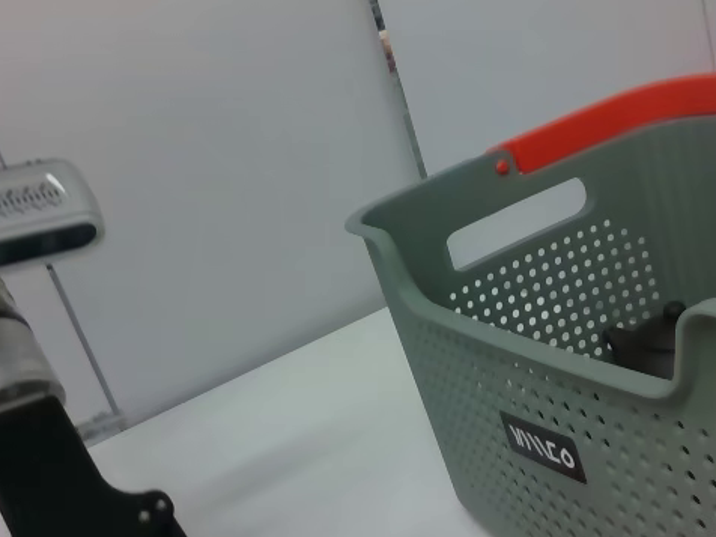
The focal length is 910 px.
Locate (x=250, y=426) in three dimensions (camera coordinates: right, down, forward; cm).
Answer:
(-9.3, 13.6, 77.9)

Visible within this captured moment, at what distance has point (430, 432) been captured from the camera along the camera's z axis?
669 mm

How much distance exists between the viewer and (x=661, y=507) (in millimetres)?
347

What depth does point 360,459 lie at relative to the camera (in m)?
0.663

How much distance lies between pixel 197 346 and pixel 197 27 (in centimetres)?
30.4

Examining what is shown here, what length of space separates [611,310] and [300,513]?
0.253 meters

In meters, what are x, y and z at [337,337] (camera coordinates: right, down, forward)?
(-0.020, 0.070, 0.915)

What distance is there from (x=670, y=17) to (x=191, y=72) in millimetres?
436

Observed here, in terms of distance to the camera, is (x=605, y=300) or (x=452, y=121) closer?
(x=605, y=300)

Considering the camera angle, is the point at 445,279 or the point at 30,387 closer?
the point at 30,387

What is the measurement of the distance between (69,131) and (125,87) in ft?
0.211

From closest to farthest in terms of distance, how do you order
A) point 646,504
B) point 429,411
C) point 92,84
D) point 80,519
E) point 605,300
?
point 646,504
point 80,519
point 429,411
point 605,300
point 92,84

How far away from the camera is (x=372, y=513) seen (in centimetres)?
59.1

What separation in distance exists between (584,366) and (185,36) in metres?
0.616

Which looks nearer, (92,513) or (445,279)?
(92,513)

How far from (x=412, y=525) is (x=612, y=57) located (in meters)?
0.364

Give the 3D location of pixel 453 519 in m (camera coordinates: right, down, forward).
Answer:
(0.059, 0.154, 0.557)

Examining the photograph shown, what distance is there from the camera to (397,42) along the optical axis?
921mm

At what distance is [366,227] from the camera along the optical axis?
1.627 feet

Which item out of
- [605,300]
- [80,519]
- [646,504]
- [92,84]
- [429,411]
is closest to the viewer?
[646,504]

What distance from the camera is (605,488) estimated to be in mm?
374

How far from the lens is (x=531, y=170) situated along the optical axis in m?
0.592

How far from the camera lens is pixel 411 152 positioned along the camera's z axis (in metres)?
0.965
